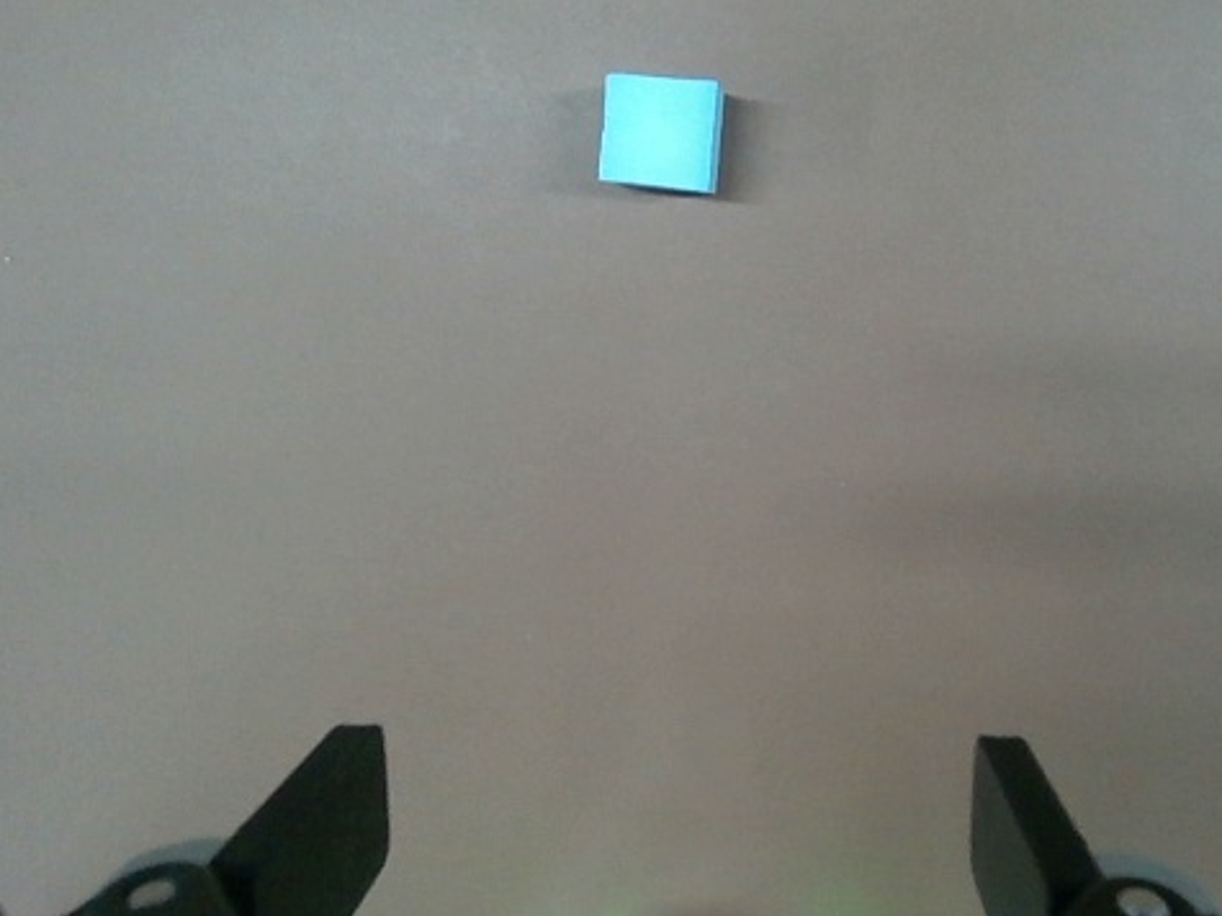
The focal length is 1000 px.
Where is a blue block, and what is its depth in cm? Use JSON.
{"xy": [665, 135], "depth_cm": 54.1}
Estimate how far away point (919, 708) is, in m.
0.664
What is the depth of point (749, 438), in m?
0.633
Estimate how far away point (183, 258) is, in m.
0.625
